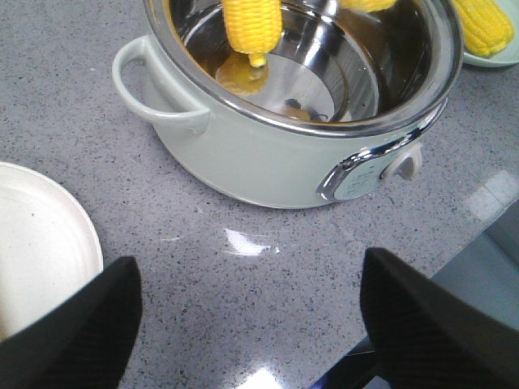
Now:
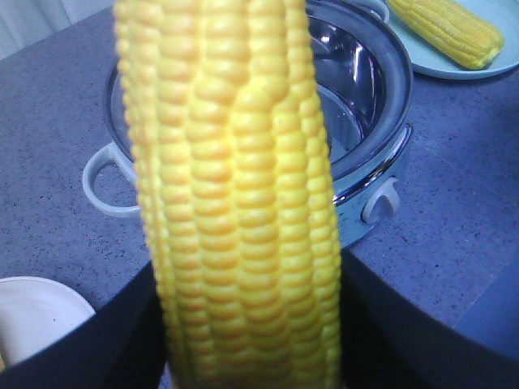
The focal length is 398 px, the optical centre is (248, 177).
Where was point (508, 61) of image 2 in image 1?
[509, 58]
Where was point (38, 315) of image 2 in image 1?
[17, 207]
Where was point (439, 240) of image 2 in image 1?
[422, 207]
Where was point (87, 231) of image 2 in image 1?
[73, 128]
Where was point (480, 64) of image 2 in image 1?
[487, 52]
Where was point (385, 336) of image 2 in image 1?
on the gripper
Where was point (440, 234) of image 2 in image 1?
[423, 203]
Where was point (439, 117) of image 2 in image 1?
hidden
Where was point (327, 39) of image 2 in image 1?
out of view
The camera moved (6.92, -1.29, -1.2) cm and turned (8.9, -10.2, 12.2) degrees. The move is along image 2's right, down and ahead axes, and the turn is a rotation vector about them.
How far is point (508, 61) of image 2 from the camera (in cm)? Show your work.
Match in image 1: (509, 58)
Lens distortion: small
With the camera's turn undone = (509, 58) rotated by (-8.9, 10.2, -12.2) degrees = (579, 47)
Disparity in x = 579 − 508 = 71 px
Pixels from centre = 579 − 248 = 331 px
Depth = (focal length × move right − pixels from centre × move ahead) ÷ disparity = (398 × 6.92 − 331 × (-1.2)) ÷ 71 = (2754.16 − (-397.2)) ÷ 71 = 3151.36 ÷ 71 = 44.4 cm
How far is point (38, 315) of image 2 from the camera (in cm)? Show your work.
Match in image 1: (17, 207)
Lens distortion: small
With the camera's turn undone = (17, 207) rotated by (-8.9, 10.2, -12.2) degrees = (115, 304)
Disparity in x = 115 − 38 = 77 px
Pixels from centre = 115 − 248 = -133 px
Depth = (focal length × move right − pixels from centre × move ahead) ÷ disparity = (398 × 6.92 − (-133) × (-1.2)) ÷ 77 = (2754.16 − 159.6) ÷ 77 = 2594.56 ÷ 77 = 33.7 cm
